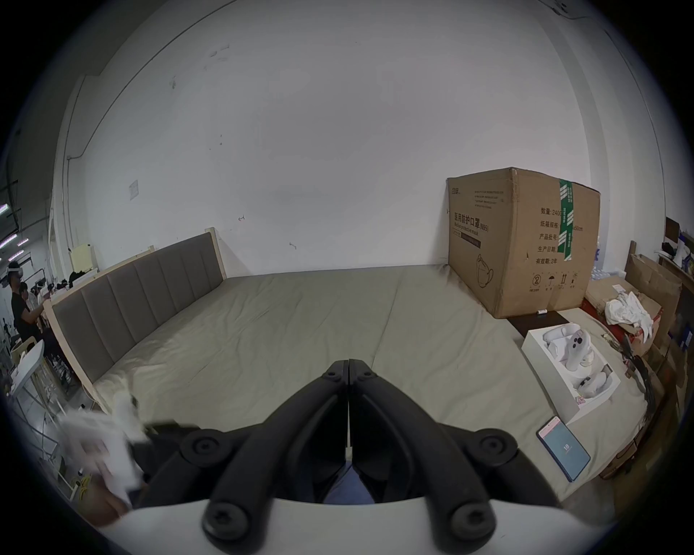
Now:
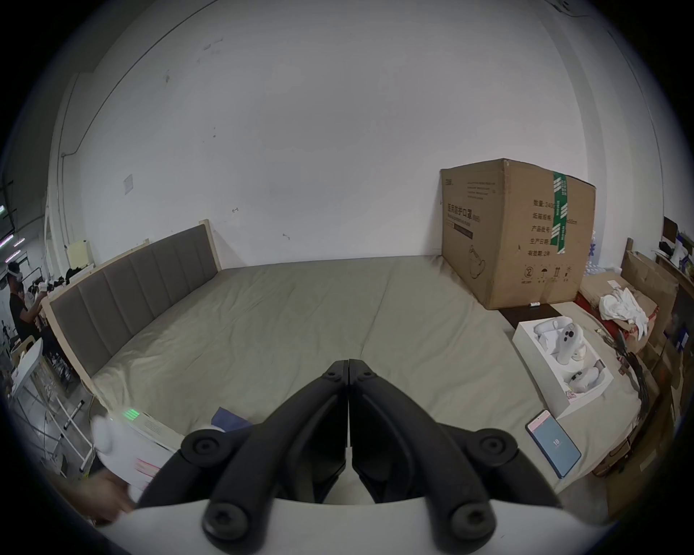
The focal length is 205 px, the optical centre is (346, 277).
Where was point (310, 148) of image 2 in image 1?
[317, 157]
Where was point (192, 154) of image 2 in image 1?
[198, 162]
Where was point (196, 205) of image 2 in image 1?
[202, 212]
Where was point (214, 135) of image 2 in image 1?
[220, 143]
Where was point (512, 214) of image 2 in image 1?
[519, 223]
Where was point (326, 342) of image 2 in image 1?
[336, 353]
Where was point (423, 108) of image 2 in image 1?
[428, 117]
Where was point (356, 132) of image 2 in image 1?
[363, 141]
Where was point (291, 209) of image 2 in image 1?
[298, 218]
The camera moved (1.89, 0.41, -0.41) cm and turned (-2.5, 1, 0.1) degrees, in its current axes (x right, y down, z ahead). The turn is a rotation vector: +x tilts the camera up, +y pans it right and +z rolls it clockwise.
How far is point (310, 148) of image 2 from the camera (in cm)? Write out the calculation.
Same point in image 1: (317, 157)
Lens distortion: too large to triangulate
Depth by eye ≈ 97.9 cm
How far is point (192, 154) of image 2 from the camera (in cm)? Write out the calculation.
Same point in image 1: (198, 162)
Lens distortion: too large to triangulate
Depth by eye ≈ 100.1 cm
